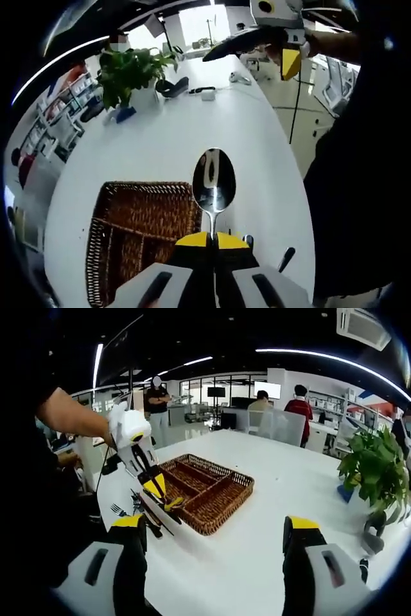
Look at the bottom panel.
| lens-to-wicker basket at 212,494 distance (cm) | 43.2 |
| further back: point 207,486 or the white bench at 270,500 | point 207,486 |
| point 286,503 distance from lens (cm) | 40.3 |
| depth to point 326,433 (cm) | 197.7 |
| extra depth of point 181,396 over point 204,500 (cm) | 504.0 |
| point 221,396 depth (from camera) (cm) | 427.7 |
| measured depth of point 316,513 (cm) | 33.6 |
